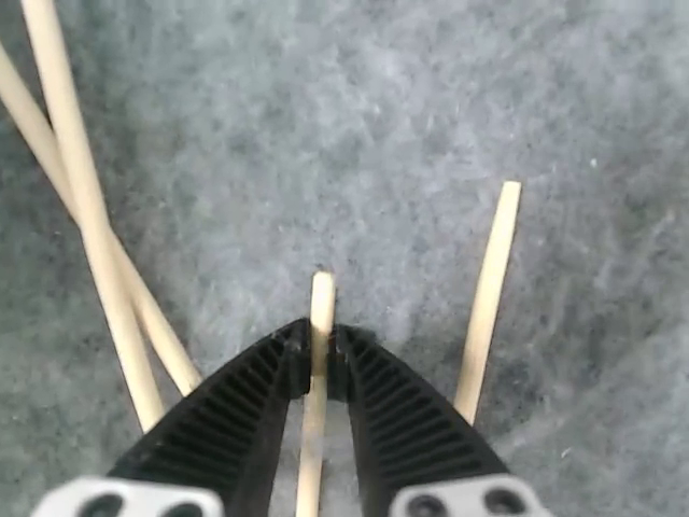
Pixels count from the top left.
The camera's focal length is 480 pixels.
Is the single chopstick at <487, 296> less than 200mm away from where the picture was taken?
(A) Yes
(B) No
(A) Yes
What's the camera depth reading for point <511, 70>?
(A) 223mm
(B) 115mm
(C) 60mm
(B) 115mm
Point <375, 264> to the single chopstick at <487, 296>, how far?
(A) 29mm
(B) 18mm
(A) 29mm
